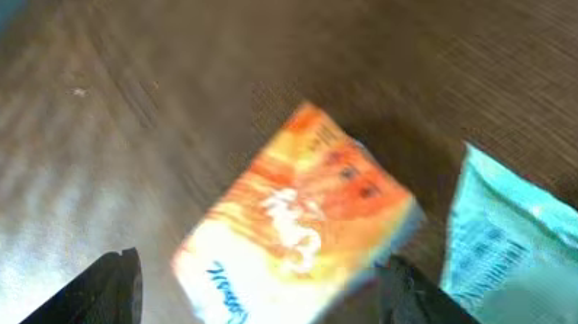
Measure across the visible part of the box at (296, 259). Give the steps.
True span ≈ 5.2 cm
Edge pixels: (227, 192), (338, 299)
Span in the image = √((338 - 227)² + (299 - 192)²) = 154 px
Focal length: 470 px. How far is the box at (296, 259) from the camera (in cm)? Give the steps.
Distance from the camera = focal length × true span / span in the image = 470 × 5.2 / 154 = 15.9 cm
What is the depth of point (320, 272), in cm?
13.8
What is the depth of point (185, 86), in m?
0.228
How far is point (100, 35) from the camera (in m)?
0.275
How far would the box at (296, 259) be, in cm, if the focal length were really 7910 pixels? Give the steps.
Distance from the camera = focal length × true span / span in the image = 7910 × 5.2 / 154 = 267.1 cm
